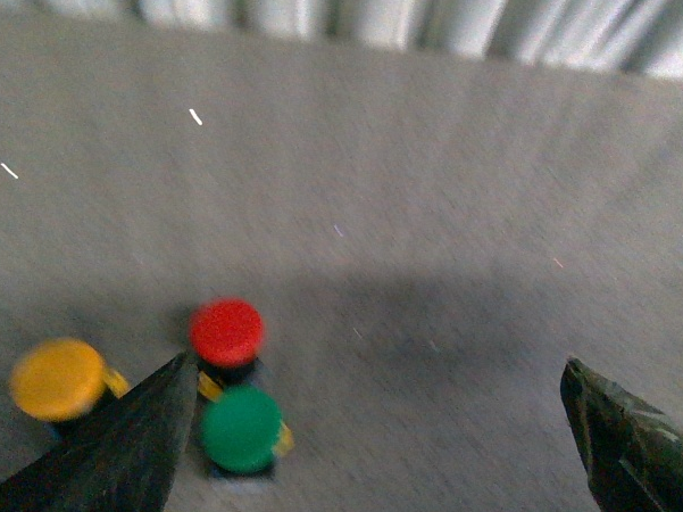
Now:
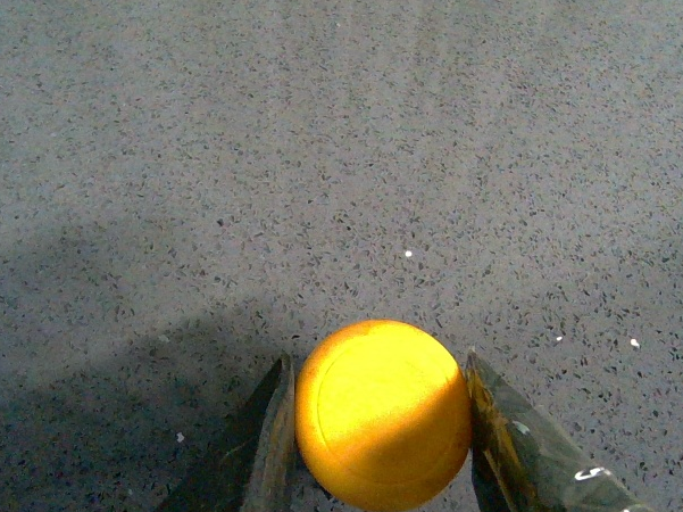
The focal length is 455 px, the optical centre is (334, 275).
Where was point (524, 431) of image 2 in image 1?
on the gripper
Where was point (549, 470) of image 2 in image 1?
on the gripper
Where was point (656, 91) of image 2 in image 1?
out of view
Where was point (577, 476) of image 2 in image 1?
on the gripper
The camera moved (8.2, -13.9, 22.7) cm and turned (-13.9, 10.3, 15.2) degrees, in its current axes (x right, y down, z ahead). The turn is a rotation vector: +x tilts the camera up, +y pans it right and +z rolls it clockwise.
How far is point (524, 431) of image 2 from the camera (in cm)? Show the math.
Match in image 1: it moves with the camera, so can't triangulate
Depth ≈ 7.3 cm
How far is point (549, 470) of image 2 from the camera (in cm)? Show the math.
Match in image 1: it moves with the camera, so can't triangulate
Depth ≈ 6.6 cm
